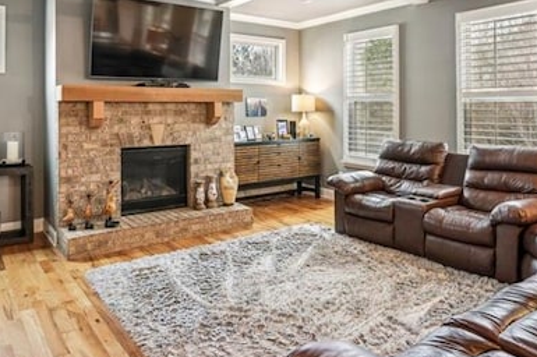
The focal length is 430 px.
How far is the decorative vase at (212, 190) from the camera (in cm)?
509.4
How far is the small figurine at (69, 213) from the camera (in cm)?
421.1
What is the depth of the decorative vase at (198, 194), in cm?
496.5
